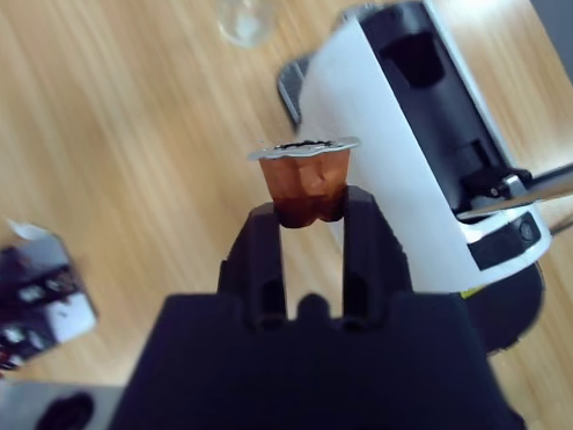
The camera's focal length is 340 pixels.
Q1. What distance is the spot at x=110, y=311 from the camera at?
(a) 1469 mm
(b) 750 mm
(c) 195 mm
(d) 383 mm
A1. d

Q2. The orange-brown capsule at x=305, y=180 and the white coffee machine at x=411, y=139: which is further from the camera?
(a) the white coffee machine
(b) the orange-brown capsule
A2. a

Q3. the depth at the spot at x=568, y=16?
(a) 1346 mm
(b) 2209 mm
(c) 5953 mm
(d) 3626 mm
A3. a

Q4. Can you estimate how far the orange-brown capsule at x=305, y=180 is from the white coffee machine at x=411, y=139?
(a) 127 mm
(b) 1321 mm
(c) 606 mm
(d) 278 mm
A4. a

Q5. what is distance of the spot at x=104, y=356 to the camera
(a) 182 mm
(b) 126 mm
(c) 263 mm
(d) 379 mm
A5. d

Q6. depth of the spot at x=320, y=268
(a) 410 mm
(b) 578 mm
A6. a

